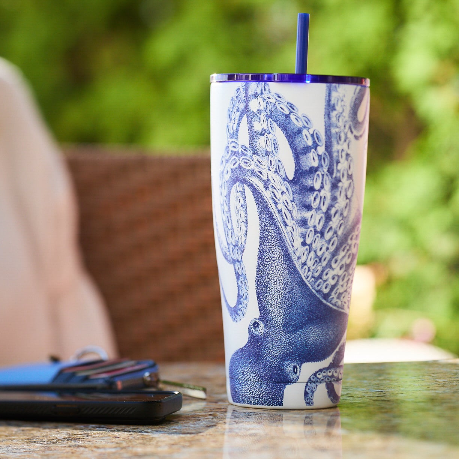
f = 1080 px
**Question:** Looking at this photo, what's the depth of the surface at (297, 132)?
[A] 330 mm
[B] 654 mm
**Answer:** B

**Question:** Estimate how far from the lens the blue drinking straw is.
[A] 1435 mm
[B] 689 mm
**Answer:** B

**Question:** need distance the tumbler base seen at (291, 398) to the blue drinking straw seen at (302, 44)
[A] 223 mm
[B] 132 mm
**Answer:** A

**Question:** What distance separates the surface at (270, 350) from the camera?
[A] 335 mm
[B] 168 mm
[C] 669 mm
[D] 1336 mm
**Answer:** C

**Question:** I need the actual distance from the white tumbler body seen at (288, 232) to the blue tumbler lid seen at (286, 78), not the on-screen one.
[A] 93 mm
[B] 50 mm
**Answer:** A

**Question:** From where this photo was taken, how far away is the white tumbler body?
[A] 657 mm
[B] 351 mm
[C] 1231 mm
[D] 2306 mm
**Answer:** A

